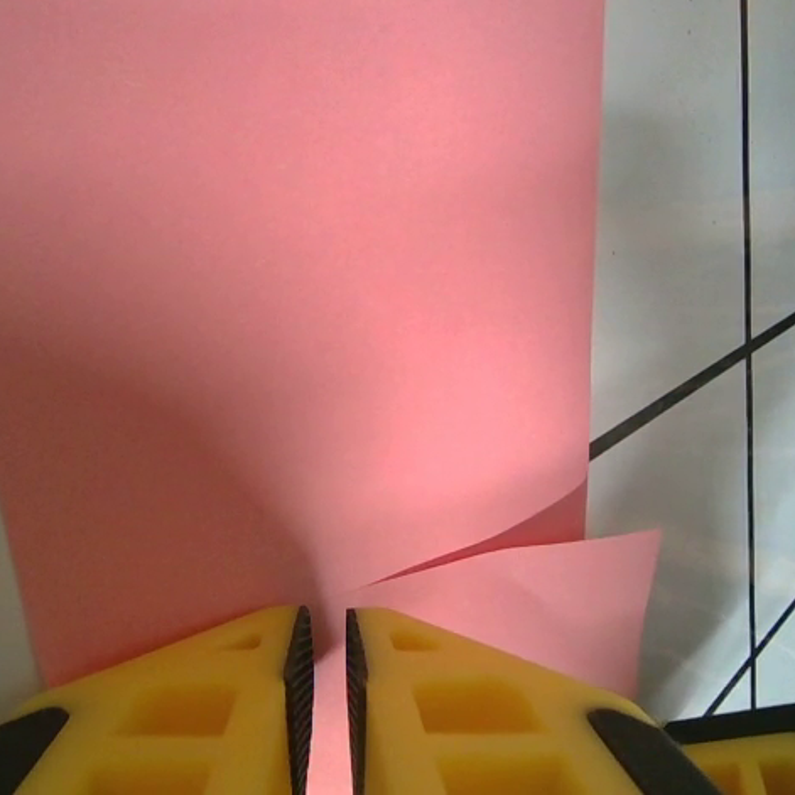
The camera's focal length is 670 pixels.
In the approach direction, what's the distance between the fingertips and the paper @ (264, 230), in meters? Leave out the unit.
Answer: 0.016
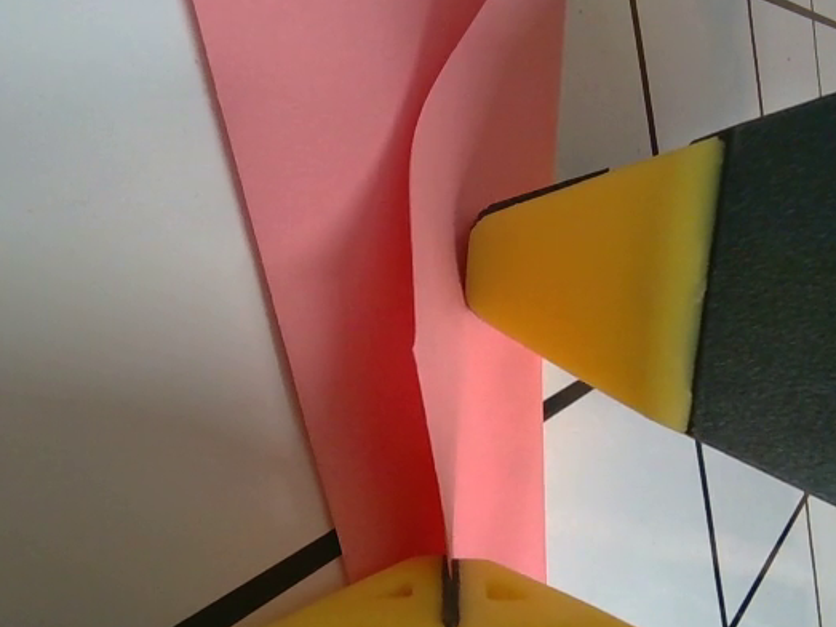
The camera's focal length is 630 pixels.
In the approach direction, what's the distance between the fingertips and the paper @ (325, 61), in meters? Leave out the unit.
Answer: 0.028
